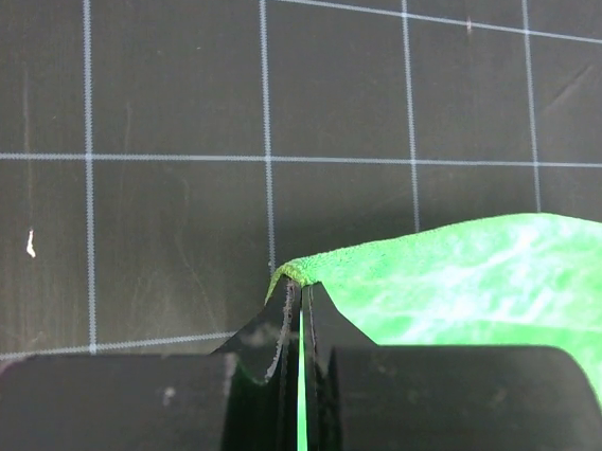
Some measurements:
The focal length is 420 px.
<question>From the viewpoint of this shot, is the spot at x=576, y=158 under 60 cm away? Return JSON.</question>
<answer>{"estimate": true}</answer>
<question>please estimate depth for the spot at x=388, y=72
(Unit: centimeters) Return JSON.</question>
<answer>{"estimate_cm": 29.5}</answer>
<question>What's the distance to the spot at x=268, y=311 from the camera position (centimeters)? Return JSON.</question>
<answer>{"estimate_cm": 10.8}</answer>
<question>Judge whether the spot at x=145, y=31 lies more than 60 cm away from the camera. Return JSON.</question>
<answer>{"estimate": false}</answer>
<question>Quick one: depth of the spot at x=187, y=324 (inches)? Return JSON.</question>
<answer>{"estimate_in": 9.7}</answer>
